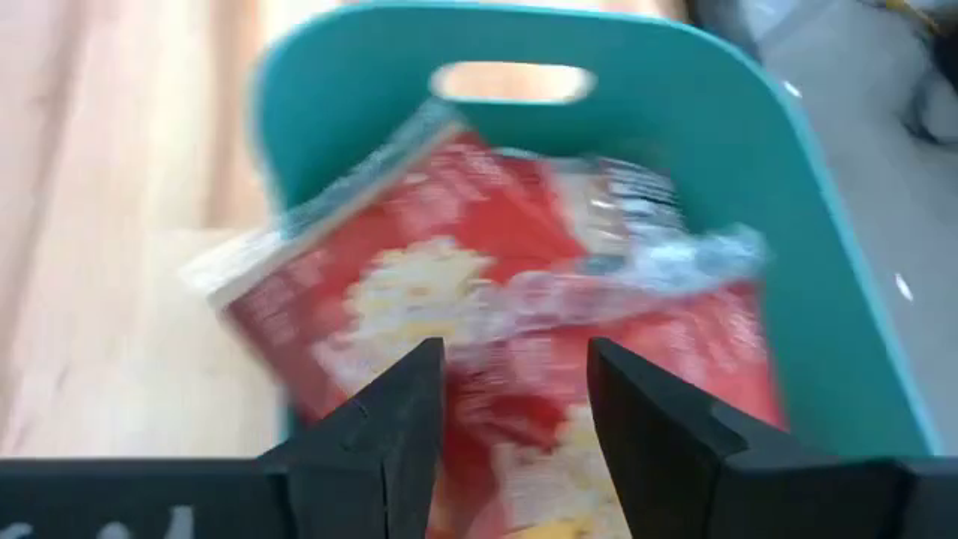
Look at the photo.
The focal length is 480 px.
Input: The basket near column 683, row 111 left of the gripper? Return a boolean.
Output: False
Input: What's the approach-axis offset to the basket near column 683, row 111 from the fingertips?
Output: 0.107 m
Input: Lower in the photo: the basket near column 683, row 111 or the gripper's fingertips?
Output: The gripper's fingertips
